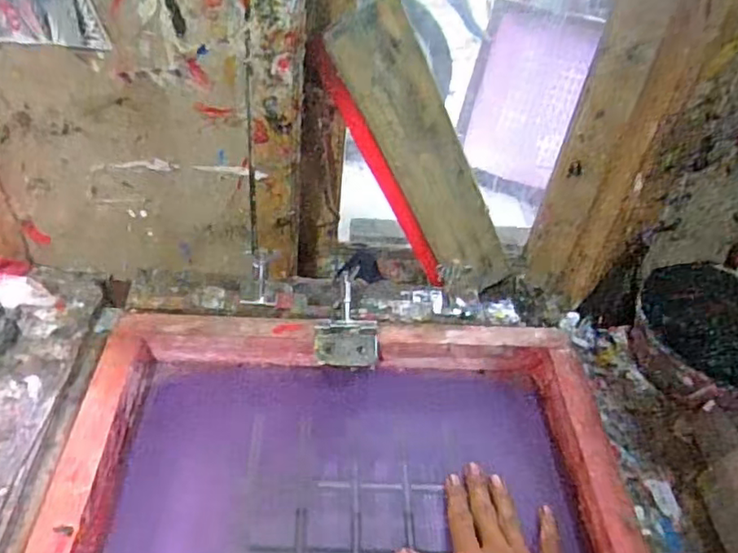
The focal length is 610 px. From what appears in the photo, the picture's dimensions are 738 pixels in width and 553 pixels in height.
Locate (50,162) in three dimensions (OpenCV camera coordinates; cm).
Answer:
(-35.9, -12.9, 67.7)

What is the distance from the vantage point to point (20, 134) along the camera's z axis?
0.653 metres

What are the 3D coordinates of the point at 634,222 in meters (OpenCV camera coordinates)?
(0.337, -0.068, 0.783)

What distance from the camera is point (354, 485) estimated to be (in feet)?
1.761

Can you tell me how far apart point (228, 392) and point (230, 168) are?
10.18 inches

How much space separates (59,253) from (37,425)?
0.273m

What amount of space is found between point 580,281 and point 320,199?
0.388 m

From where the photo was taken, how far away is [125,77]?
2.010ft

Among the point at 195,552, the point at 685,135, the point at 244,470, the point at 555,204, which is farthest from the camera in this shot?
the point at 555,204

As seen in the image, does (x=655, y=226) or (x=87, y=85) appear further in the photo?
(x=655, y=226)

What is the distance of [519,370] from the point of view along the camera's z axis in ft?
2.058

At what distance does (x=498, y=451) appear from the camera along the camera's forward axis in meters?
0.573

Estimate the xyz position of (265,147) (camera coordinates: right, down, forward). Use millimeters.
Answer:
(-115, -145, 678)

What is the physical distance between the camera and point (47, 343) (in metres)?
0.610

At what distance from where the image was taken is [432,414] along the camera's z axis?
0.606m

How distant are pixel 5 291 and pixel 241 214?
26.6 cm

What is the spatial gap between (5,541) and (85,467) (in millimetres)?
84

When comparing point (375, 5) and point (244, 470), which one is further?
point (375, 5)

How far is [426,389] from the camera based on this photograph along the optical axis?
2.054ft

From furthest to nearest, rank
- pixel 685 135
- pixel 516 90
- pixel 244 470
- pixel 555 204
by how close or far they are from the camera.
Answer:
pixel 516 90
pixel 555 204
pixel 685 135
pixel 244 470

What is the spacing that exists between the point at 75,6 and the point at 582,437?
0.608 m

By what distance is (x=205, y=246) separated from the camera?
75.8cm
